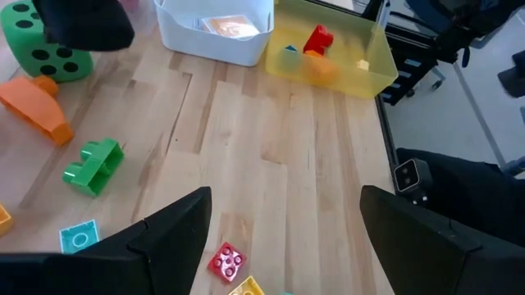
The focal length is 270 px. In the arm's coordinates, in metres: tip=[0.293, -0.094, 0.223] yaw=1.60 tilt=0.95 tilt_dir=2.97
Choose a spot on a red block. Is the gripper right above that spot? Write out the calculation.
Red block: at (225, 265)
Where the gripper would land: (220, 274)
Error right in the image ≈ 0.004 m
Error up in the image ≈ 0.010 m
Image right, in the arm's axes = (cos(yaw), sin(yaw)) = (cos(1.60), sin(1.60)) = (-0.029, 1.000)
Image up, in the arm's axes = (-sin(yaw), cos(yaw)) = (-1.000, -0.029)
Move = error right × image right + error up × image up = 0.004 × (-0.029, 1.000) + 0.010 × (-1.000, -0.029) = (-0.010, 0.004) m
Goal = tip + move = (0.293, -0.094) + (-0.010, 0.004) = (0.283, -0.090) m
Distance to move = √((-0.010)² + 0.004²) = 0.011 m
Lined up (within 0.02 m)? 0.011 < 0.02, so yes
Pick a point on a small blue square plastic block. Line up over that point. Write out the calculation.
Small blue square plastic block: at (79, 236)
Where the gripper would land: (220, 274)
Error right in the image ≈ -0.148 m
Error up in the image ≈ 0.029 m
Image right, in the arm's axes = (cos(yaw), sin(yaw)) = (cos(1.60), sin(1.60)) = (-0.029, 1.000)
Image up, in the arm's axes = (-sin(yaw), cos(yaw)) = (-1.000, -0.029)
Move = error right × image right + error up × image up = -0.148 × (-0.029, 1.000) + 0.029 × (-1.000, -0.029) = (-0.025, -0.149) m
Goal = tip + move = (0.293, -0.094) + (-0.025, -0.149) = (0.268, -0.243) m
Distance to move = √((-0.025)² + (-0.149)²) = 0.151 m
Lined up already (within 0.02 m)? 0.151 ≥ 0.02, so no
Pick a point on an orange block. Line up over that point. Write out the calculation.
Orange block: at (26, 94)
Where the gripper would land: (220, 274)
Error right in the image ≈ -0.258 m
Error up in the image ≈ 0.192 m
Image right, in the arm's axes = (cos(yaw), sin(yaw)) = (cos(1.60), sin(1.60)) = (-0.029, 1.000)
Image up, in the arm's axes = (-sin(yaw), cos(yaw)) = (-1.000, -0.029)
Move = error right × image right + error up × image up = -0.258 × (-0.029, 1.000) + 0.192 × (-1.000, -0.029) = (-0.185, -0.264) m
Goal = tip + move = (0.293, -0.094) + (-0.185, -0.264) = (0.108, -0.358) m
Distance to move = √((-0.185)² + (-0.264)²) = 0.322 m
Lined up already (within 0.02 m)? 0.322 ≥ 0.02, so no
